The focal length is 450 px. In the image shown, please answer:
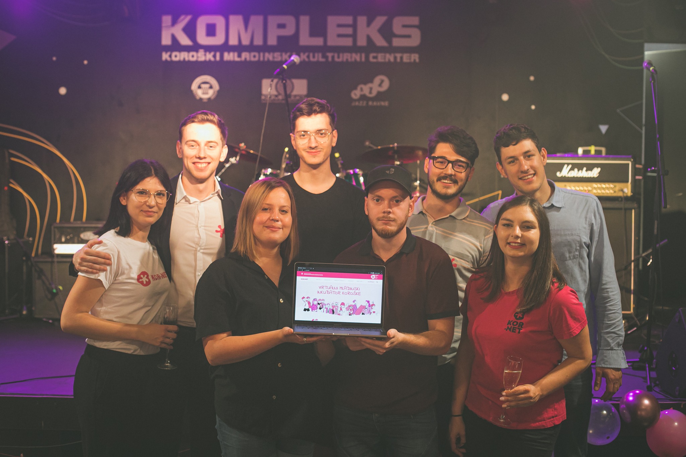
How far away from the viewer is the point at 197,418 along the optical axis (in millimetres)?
2537

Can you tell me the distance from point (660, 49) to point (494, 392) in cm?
673

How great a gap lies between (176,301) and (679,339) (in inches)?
141

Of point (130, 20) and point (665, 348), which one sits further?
point (130, 20)

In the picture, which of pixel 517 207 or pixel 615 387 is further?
pixel 615 387

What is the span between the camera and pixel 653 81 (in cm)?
383

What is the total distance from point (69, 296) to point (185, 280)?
0.56 meters

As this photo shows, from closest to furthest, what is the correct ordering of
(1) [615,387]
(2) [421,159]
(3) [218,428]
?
(3) [218,428] → (1) [615,387] → (2) [421,159]

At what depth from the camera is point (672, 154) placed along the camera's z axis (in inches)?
248

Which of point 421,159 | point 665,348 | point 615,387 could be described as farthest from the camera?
point 421,159

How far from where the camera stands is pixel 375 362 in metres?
1.96

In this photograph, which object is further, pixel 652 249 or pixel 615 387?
pixel 652 249

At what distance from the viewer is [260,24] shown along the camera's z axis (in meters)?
6.14

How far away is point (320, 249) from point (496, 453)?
1358 millimetres

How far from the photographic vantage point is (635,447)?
3197mm

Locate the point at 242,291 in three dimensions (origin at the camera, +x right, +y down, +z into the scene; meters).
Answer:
(-0.43, 0.27, 1.90)

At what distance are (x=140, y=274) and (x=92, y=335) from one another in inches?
13.6

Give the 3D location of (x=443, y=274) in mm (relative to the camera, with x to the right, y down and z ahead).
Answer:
(450, 206, 2002)

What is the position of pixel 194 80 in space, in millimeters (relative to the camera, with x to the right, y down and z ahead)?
(-2055, -2053, 6211)

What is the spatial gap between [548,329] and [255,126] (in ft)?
17.0

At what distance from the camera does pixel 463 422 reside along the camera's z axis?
2.05 metres

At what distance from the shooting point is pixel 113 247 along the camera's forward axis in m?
2.21

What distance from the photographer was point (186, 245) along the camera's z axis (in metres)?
2.57
